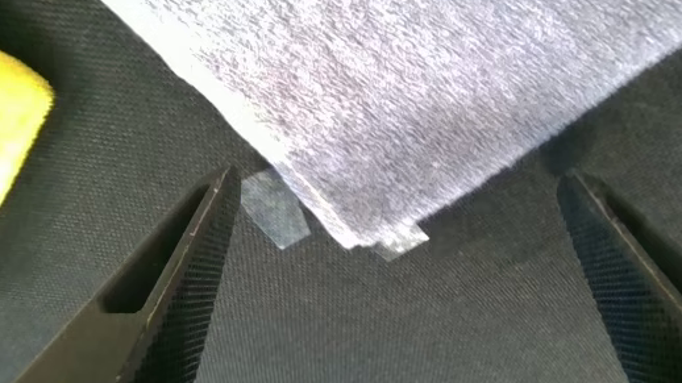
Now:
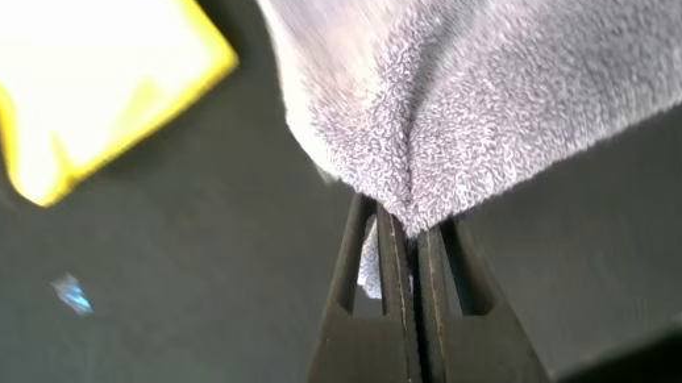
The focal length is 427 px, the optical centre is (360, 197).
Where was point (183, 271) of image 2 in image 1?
hidden
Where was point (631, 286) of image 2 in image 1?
out of view
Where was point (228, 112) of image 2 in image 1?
[84, 178]
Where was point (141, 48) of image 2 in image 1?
out of view
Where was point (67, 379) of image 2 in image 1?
out of view
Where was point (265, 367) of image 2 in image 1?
out of view
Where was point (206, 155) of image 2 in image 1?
[85, 245]
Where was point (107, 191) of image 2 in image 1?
out of view
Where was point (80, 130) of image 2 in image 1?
out of view
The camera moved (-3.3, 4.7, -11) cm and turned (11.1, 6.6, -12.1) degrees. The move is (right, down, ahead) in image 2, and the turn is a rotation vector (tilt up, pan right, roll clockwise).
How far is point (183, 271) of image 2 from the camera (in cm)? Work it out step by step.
Match in image 1: hidden, so can't triangulate
Depth by eye ≈ 27.6 cm
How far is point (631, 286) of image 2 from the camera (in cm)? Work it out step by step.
Match in image 1: out of view, so can't triangulate
Depth by eye ≈ 25.8 cm
